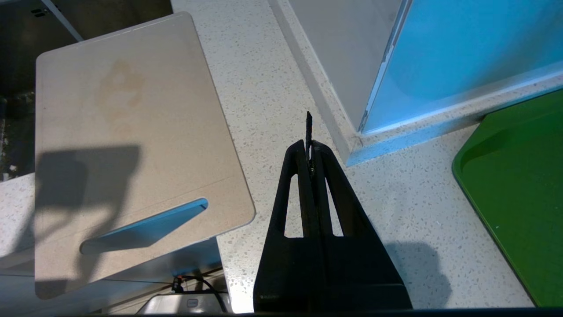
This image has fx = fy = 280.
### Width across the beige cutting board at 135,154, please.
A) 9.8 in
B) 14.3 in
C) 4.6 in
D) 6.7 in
A

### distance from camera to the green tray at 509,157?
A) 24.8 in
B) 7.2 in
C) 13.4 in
C

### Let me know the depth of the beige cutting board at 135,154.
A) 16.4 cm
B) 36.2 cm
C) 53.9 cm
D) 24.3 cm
B

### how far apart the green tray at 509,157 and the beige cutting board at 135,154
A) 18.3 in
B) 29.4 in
A

